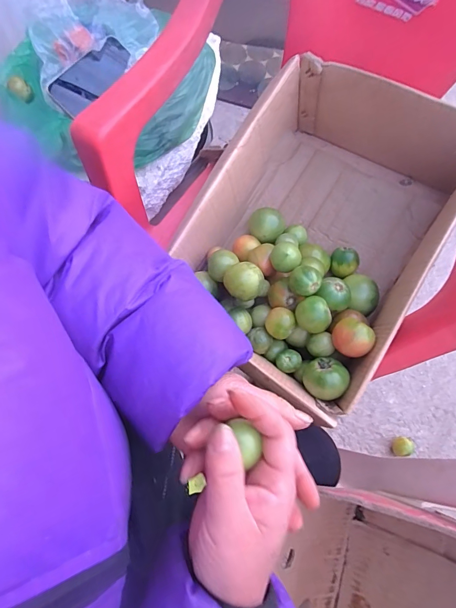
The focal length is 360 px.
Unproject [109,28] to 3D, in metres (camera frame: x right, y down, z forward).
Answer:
(-0.212, -0.493, 0.645)

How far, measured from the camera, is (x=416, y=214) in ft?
1.870

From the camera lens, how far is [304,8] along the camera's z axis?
0.553 m

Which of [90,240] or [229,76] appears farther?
[229,76]

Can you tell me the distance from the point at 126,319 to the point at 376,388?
0.899 metres

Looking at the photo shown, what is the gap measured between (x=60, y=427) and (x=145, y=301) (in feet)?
0.418

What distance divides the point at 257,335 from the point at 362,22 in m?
0.500

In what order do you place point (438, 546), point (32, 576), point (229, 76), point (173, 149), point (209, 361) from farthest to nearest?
point (229, 76), point (173, 149), point (438, 546), point (209, 361), point (32, 576)

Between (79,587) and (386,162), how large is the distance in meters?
0.667

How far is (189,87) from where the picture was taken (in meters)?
0.671

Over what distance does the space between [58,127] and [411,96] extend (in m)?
0.544

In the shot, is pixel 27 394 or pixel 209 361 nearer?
pixel 27 394

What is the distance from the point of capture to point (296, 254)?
50.2cm

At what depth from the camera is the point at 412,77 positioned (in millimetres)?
560

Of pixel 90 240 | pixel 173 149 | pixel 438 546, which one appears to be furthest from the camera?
pixel 173 149

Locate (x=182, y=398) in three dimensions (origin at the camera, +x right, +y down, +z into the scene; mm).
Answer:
(-32, 67, 258)

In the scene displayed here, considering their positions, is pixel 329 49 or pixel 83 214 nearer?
pixel 83 214

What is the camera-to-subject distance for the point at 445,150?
0.516 metres

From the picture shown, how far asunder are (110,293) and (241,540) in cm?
19.0

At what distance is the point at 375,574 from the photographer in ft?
1.556

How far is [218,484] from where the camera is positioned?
217mm

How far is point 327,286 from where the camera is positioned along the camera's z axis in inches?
19.61

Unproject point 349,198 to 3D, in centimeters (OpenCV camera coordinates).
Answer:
(20.1, -17.3, 59.6)
